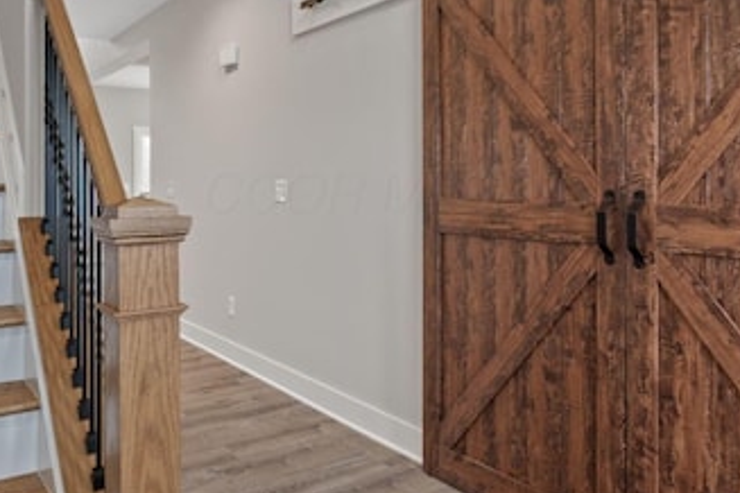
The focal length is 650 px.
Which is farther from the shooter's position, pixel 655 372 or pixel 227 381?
pixel 227 381

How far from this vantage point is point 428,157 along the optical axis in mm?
2659

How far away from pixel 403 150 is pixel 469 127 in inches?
17.3

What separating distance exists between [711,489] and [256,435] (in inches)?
77.1

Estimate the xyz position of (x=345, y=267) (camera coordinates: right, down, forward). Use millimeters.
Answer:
(-130, 95, 3302)

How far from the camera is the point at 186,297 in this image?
5066mm

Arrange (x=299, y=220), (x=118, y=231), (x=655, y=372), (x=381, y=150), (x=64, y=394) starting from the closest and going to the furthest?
1. (x=118, y=231)
2. (x=64, y=394)
3. (x=655, y=372)
4. (x=381, y=150)
5. (x=299, y=220)

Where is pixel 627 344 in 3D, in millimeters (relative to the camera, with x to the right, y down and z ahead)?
(788, 292, 2057)

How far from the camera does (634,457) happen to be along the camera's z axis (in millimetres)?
2060

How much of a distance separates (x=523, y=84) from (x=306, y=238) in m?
1.67

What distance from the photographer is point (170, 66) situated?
16.7ft

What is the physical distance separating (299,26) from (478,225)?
1.67 metres

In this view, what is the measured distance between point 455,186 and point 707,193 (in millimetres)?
954

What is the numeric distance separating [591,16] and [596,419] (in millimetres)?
1291

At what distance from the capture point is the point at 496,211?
2.41 m

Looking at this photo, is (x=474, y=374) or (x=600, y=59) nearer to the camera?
(x=600, y=59)

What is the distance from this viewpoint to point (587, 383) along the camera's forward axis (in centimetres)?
220

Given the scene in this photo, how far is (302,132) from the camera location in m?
3.54

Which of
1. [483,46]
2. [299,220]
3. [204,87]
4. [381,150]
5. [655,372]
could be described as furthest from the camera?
[204,87]

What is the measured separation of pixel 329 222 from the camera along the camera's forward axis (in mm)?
3388

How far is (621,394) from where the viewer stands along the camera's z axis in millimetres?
2079

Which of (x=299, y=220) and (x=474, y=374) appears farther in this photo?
(x=299, y=220)

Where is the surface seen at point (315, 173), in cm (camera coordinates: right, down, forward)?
(-29, -41, 346)
